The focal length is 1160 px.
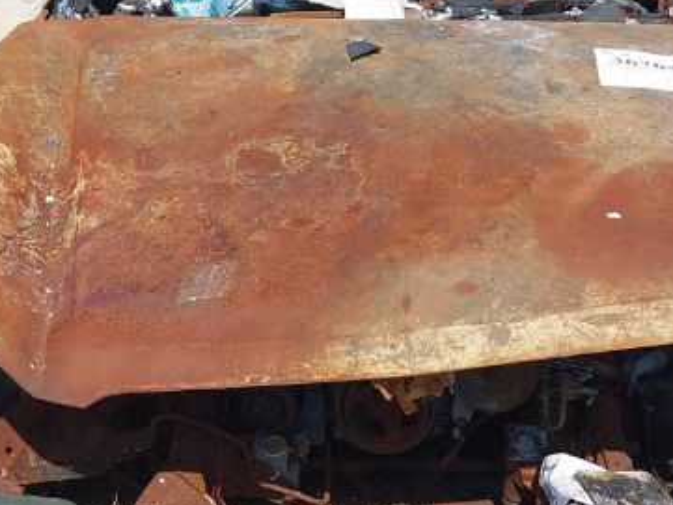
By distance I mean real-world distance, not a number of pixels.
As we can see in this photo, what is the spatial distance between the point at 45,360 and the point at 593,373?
107cm

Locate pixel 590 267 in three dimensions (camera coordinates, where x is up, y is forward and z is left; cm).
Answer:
(-3, 196, -43)

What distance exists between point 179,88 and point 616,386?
113 cm

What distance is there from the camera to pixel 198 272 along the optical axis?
80.0 inches

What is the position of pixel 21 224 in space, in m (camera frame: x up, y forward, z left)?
(0.05, 2.15, 0.57)

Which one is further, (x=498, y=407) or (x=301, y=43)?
(x=301, y=43)

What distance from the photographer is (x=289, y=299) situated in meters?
1.96

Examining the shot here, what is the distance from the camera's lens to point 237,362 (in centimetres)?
188

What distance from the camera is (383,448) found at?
2.32 m

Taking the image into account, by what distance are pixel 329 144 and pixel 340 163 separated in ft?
0.25

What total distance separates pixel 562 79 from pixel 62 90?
109 cm

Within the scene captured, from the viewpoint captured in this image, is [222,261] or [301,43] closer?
[222,261]

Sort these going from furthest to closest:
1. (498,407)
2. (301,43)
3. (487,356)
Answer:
(301,43) → (498,407) → (487,356)

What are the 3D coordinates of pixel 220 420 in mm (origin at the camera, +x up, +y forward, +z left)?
(-332, 2330, 228)

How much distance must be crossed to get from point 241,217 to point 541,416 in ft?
2.41

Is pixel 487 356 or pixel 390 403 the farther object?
pixel 390 403

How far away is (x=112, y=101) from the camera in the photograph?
98.3 inches

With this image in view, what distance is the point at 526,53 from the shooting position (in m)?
2.69

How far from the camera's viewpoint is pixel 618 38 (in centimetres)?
281

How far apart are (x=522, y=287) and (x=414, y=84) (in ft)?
2.46

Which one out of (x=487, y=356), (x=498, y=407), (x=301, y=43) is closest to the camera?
(x=487, y=356)

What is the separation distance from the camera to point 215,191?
222 cm

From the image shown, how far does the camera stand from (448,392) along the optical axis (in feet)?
7.45
